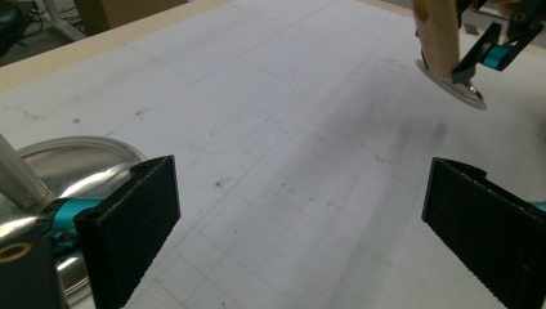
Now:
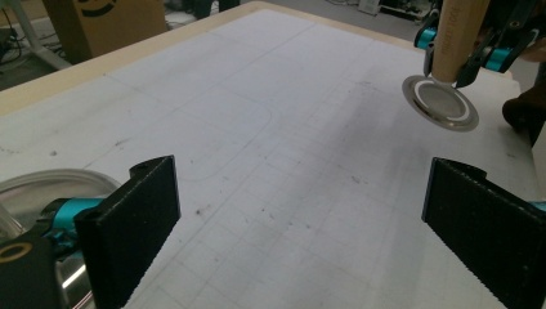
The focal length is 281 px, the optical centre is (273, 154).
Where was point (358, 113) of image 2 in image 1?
[384, 91]
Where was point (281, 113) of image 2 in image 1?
[303, 89]
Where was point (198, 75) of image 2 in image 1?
[219, 47]
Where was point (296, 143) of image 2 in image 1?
[318, 119]
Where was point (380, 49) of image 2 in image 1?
[409, 25]
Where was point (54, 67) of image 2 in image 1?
[74, 40]
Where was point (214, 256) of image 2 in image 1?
[234, 228]
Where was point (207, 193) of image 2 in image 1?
[227, 166]
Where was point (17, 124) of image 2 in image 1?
[41, 91]
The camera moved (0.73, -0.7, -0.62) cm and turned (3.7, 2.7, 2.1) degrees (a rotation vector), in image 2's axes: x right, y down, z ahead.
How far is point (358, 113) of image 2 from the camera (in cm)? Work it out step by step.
Same point in image 1: (384, 91)
Lens distortion: small
Without the rotation = (384, 91) rotated by (-3.7, -2.7, -2.1) degrees = (366, 107)
Disparity in x = 366 − 358 = 8 px, too small to triangulate
Depth by eye ≈ 35.1 cm
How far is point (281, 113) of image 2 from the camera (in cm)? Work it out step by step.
Same point in image 1: (303, 89)
Lens distortion: small
Without the rotation = (303, 89) rotated by (-3.7, -2.7, -2.1) degrees = (287, 107)
Disparity in x = 287 − 281 = 6 px, too small to triangulate
Depth by eye ≈ 33.6 cm
